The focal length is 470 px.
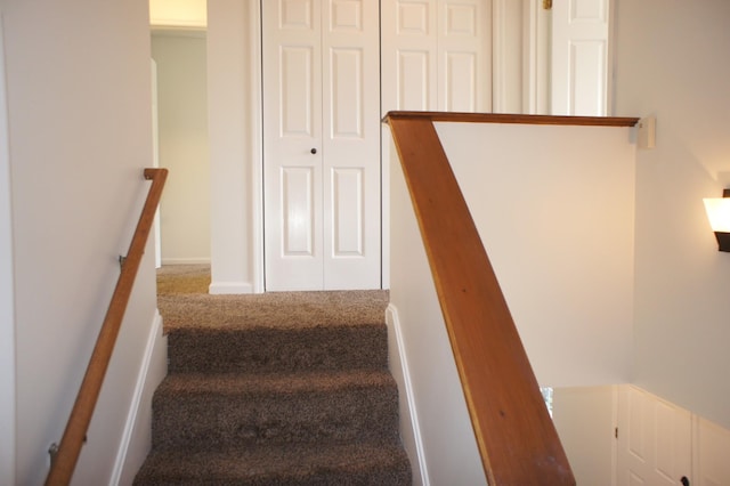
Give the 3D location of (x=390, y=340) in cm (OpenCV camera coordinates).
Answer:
(12, 44, 210)

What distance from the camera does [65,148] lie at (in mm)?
1331

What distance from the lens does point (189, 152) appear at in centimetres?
479

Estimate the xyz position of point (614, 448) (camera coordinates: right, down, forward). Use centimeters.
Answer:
(157, 130, 293)

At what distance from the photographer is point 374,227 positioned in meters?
3.21

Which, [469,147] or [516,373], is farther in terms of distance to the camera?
[469,147]

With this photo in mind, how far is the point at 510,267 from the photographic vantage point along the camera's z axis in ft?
6.74

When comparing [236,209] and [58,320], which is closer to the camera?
[58,320]

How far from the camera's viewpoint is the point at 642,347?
2.10 m

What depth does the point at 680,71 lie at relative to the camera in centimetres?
183

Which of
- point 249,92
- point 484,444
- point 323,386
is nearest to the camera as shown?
point 484,444

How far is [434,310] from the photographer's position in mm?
1430

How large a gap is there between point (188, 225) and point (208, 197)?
35 cm

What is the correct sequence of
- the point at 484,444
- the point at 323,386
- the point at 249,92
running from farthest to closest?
1. the point at 249,92
2. the point at 323,386
3. the point at 484,444

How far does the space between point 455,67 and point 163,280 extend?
2.76m

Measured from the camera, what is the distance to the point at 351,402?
6.23ft

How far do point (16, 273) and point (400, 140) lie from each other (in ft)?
3.83

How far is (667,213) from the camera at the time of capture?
1.93 meters

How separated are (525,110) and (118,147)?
251cm

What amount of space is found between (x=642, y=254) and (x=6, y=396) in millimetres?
2313

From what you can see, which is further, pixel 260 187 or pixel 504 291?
pixel 260 187

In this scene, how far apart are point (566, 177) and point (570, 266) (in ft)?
1.30

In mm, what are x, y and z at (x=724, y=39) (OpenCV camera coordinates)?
(1259, -713, 1628)
